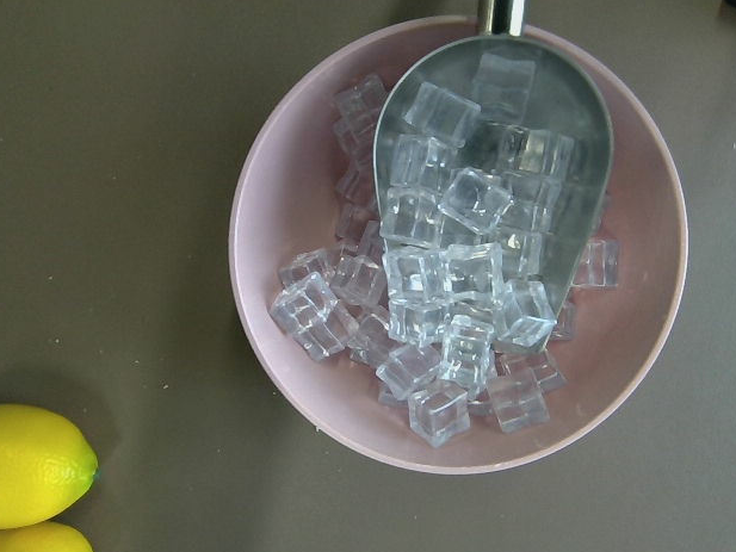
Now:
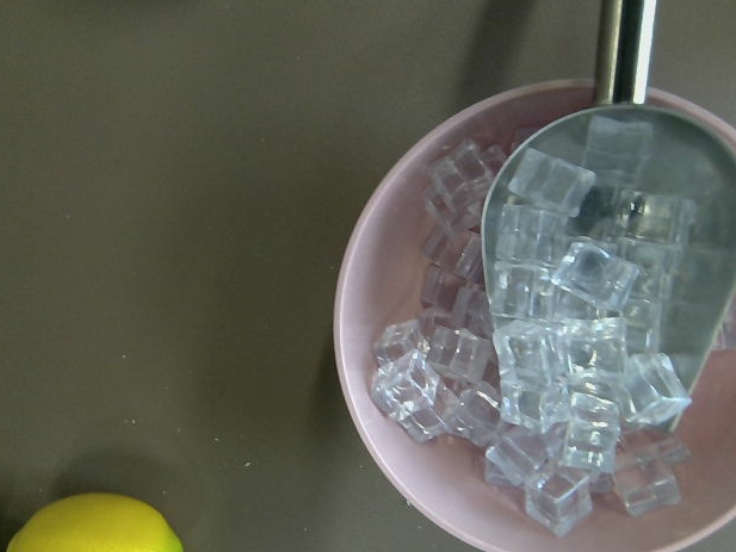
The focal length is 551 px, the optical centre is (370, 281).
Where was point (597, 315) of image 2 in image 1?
[477, 241]
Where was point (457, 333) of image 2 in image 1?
[358, 260]
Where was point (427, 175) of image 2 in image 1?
[336, 108]
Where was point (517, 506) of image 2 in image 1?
[403, 422]
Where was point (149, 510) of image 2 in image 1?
[66, 423]
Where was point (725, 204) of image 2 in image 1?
[591, 139]
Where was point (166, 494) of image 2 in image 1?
[86, 411]
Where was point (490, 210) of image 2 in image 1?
[384, 138]
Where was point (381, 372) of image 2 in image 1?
[284, 292]
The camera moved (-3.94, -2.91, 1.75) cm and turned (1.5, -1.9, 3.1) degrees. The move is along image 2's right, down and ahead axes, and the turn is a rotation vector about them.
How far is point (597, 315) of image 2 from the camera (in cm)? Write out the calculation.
Match in image 1: (477, 241)
Lens distortion: small
Corrected for the turn = (477, 241) rotated by (-1.5, 1.9, -3.1) degrees = (494, 249)
Shift in x = 494 - 597 = -103 px
Pixels from centre = 494 - 370 = 124 px
Depth = (focal length * move right - pixels from centre * move ahead) / shift = (551 * (-3.94) - 124 * 1.75) / (-103) = (-2170.94 - 217) / (-103) = -2387.94 / (-103) = 23.2 cm
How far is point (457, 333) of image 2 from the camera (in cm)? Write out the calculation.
Match in image 1: (358, 260)
Lens distortion: small
Corrected for the turn = (358, 260) rotated by (-1.5, 1.9, -3.1) degrees = (376, 275)
Shift in x = 376 - 457 = -81 px
Pixels from centre = 376 - 370 = 6 px
Depth = (focal length * move right - pixels from centre * move ahead) / shift = (551 * (-3.94) - 6 * 1.75) / (-81) = (-2170.94 - 10.5) / (-81) = -2181.44 / (-81) = 26.9 cm
